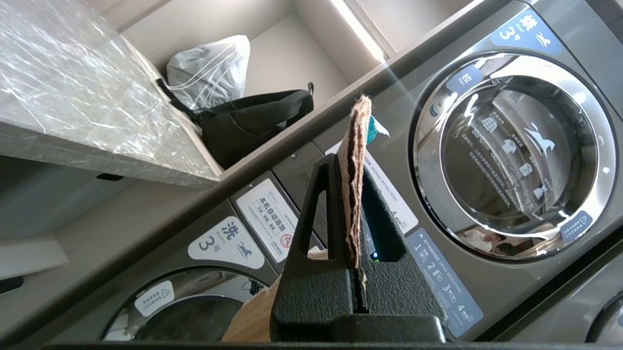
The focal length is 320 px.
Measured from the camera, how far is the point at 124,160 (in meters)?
0.433

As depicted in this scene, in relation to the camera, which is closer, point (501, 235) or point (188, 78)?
point (501, 235)

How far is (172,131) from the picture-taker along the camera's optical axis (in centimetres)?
70.3

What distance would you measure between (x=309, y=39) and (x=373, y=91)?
1.464 feet

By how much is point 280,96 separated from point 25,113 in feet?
2.200

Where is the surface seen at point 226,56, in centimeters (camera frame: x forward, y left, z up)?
(97.8, 26.2, 37.8)

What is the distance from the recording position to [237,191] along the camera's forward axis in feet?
2.667

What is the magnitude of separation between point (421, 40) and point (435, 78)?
9.7 centimetres

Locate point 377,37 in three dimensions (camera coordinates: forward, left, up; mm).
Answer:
(771, -164, 346)

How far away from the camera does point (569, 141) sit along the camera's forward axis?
74.7 centimetres

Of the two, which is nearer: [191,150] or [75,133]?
[75,133]

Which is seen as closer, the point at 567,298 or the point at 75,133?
the point at 75,133

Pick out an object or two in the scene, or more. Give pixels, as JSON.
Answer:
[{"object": "scrap", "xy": [355, 160]}]

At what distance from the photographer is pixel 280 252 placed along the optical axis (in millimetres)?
773

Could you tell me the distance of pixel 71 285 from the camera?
77.7 centimetres

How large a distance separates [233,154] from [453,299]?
0.665 m

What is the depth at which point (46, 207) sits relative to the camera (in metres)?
0.635

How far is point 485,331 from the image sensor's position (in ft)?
2.308
